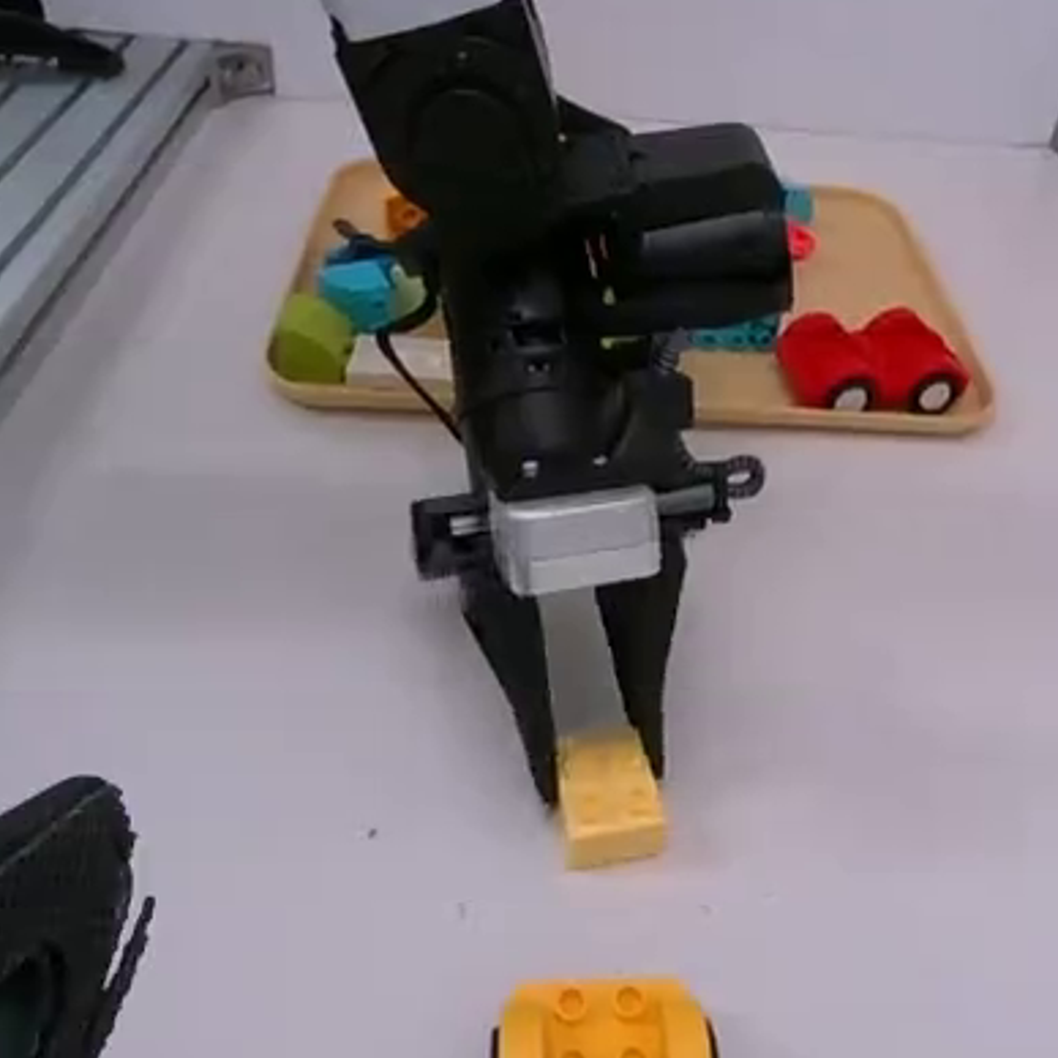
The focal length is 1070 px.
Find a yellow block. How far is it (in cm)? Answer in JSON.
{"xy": [609, 794], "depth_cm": 34.7}
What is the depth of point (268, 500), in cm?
46.9
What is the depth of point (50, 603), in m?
0.411
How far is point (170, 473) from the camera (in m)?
0.476
